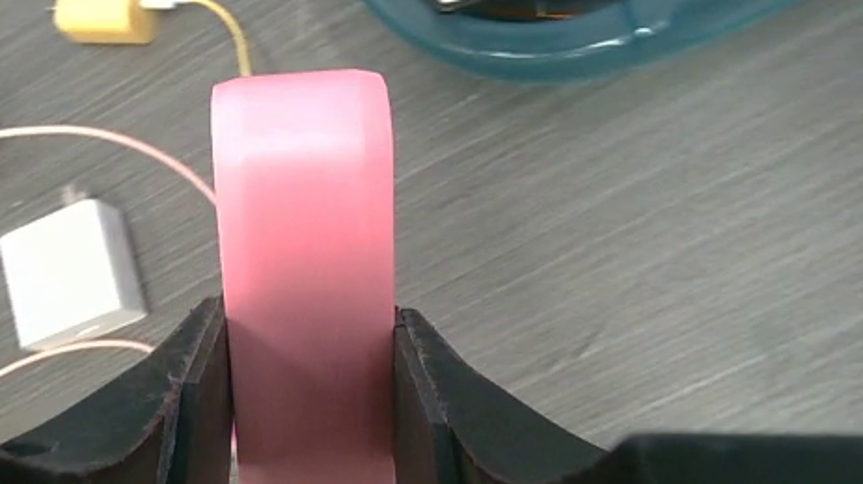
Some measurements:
Compared with the left side of the image, does the right side show more or less of the white charger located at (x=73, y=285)?
less
Which half, top or bottom, does the white charger occupy after the frame is given a three-quarter turn anticlockwise?
top
